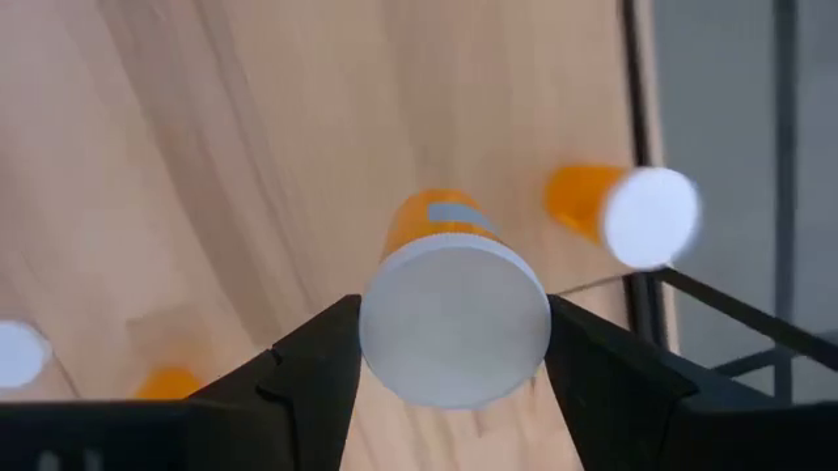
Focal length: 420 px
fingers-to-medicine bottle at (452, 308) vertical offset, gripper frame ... 0.8 centimeters up
